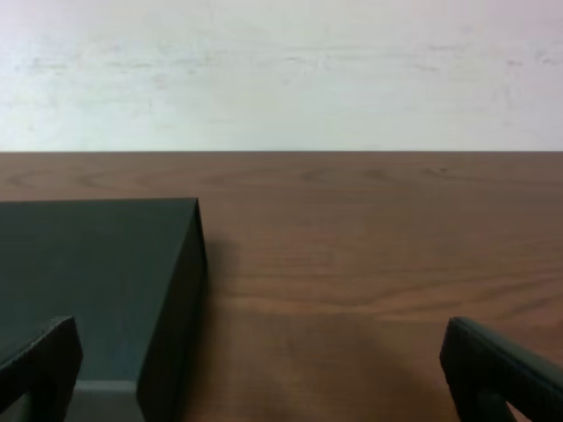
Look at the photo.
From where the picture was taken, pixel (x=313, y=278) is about 0.360 meters away.
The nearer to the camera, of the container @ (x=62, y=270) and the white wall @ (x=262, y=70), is the container.
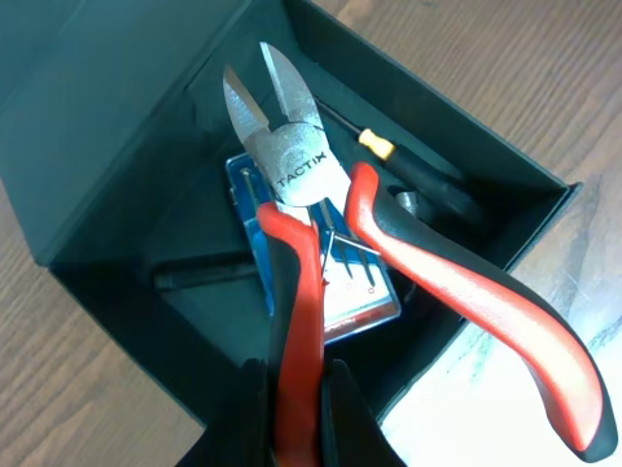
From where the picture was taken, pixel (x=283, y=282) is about 0.091 meters away.
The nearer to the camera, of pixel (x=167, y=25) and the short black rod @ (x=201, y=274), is pixel (x=167, y=25).
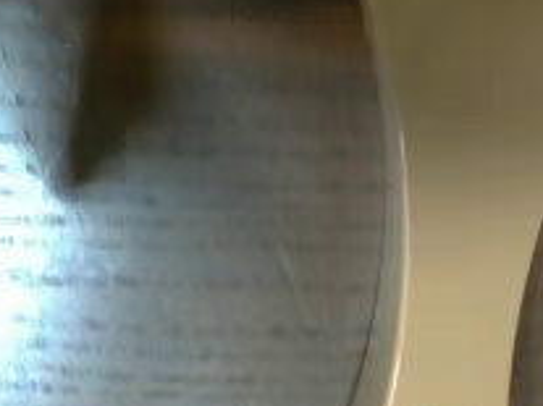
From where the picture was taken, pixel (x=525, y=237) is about 0.109 meters away.
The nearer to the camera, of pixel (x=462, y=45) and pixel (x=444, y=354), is pixel (x=462, y=45).
